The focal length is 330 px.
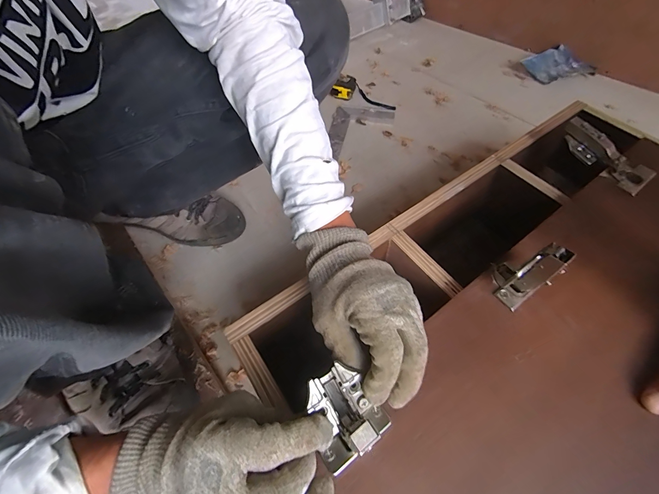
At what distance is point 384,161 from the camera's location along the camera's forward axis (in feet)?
2.245

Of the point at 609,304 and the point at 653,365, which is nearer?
the point at 653,365

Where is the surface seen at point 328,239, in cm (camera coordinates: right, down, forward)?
(-0.1, -0.8, 29.7)

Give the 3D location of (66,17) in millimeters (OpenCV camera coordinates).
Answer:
(-175, -154, 216)

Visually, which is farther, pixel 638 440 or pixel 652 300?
pixel 652 300

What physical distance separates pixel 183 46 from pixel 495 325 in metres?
0.421

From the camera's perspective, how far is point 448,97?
783mm

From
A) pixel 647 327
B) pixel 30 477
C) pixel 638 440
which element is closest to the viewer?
pixel 30 477

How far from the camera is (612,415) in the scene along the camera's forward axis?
0.877 feet

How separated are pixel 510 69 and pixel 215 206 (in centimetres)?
83.9

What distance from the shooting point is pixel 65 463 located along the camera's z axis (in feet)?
0.787

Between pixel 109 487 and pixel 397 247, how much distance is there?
323 millimetres

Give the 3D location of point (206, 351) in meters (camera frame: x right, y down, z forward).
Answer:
(-0.171, 0.144, 0.473)

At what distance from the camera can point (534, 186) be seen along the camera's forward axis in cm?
43.1

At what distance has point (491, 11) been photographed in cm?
93.5

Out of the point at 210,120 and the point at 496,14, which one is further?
the point at 496,14

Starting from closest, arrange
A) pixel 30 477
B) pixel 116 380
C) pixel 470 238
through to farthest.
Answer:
1. pixel 30 477
2. pixel 116 380
3. pixel 470 238

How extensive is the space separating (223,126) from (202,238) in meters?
0.212

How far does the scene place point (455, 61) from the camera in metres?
0.877

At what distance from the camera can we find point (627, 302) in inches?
12.52

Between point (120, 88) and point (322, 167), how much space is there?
0.216 m

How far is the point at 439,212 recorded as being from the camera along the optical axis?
0.600 metres

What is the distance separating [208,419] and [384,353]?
12.8 centimetres
